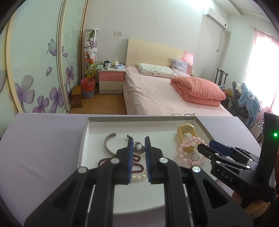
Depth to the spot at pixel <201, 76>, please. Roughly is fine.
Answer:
Approximately 2417 millimeters.
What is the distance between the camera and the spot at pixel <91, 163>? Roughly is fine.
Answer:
Approximately 182 millimeters.
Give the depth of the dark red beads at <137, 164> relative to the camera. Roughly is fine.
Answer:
Approximately 197 millimeters.
